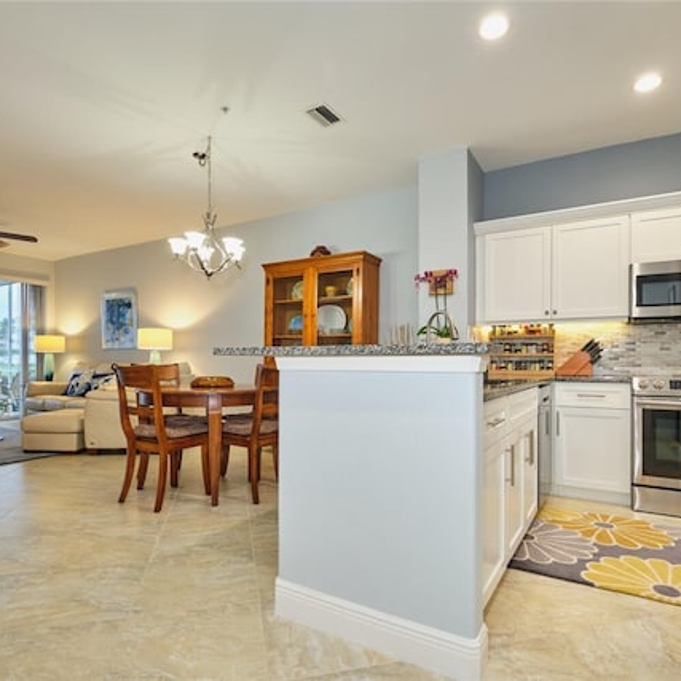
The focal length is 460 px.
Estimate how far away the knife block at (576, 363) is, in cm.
356.2
